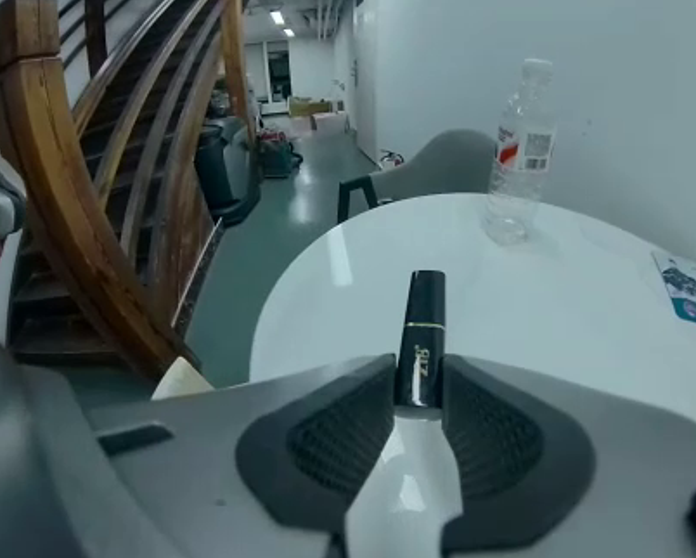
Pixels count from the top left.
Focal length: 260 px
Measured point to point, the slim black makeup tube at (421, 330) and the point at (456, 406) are 3.9 cm apart.
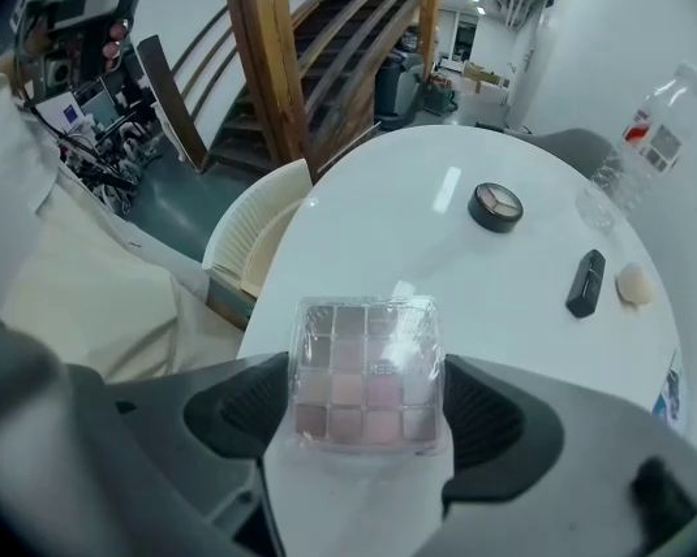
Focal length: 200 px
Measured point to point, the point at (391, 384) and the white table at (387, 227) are 11.7 cm apart.
